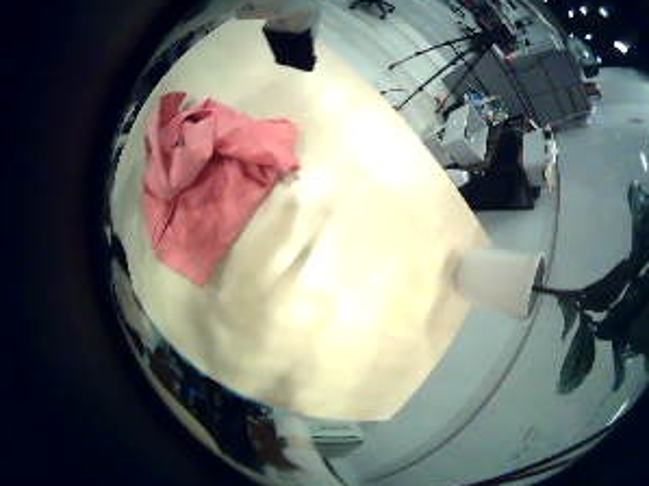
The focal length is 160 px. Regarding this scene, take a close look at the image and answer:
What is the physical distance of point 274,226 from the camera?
282 mm

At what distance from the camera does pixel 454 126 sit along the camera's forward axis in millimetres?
700

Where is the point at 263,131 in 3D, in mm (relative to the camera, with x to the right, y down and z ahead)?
(-97, -144, 201)

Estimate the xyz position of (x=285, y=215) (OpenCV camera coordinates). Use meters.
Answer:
(-0.066, -0.043, 0.281)

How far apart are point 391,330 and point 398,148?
41.5cm

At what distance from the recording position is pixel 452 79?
2.633ft

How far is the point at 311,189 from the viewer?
0.279m

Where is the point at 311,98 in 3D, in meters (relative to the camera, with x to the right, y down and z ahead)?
(-0.051, -0.263, 0.250)

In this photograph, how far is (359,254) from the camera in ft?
0.998

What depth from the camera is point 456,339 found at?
64.2cm

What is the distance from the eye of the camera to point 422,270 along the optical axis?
1.075ft

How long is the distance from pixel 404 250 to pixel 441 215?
0.136m

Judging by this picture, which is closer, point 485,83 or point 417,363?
point 417,363

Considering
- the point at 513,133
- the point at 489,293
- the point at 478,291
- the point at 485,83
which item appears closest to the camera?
the point at 489,293

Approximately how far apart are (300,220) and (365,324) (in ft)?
0.802

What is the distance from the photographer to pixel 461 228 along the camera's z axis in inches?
12.92

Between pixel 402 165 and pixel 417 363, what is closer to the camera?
pixel 402 165

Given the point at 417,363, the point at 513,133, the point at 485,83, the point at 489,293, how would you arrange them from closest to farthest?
the point at 489,293 < the point at 417,363 < the point at 513,133 < the point at 485,83

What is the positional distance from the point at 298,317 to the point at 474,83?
2312 mm

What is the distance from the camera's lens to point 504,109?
1.696ft

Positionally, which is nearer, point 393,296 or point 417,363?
point 393,296

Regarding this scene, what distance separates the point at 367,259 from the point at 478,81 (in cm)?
207.2

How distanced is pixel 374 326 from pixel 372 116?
44.9cm
